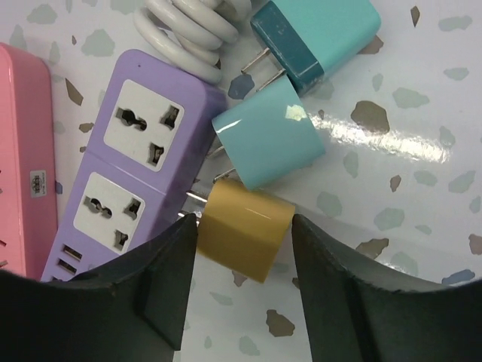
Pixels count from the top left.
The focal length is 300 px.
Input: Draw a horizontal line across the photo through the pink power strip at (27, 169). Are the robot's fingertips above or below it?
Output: below
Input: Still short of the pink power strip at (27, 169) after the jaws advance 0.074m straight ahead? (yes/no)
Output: no
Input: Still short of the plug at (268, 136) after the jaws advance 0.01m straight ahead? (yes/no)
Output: yes
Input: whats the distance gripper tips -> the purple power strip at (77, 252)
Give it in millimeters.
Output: 93mm
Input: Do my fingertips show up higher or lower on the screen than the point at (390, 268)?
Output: higher
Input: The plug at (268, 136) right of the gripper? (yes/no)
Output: yes
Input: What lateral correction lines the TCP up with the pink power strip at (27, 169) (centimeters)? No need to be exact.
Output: left: 12cm
